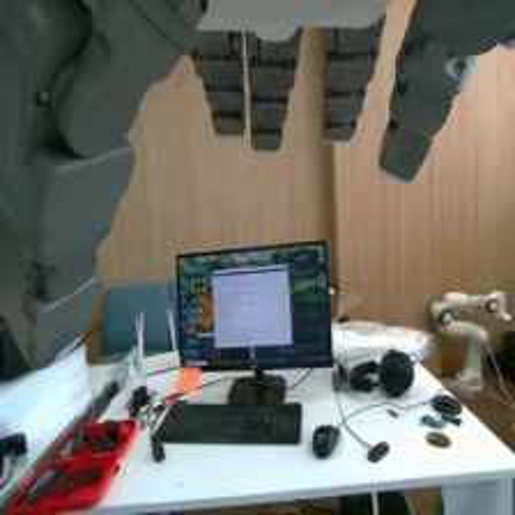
Q: From the image, estimate how long the monitor at (267, 309) really is. [millimetres]
A: 532
Q: What is the depth value of the monitor at (267, 309) (millimetres)?
A: 1100
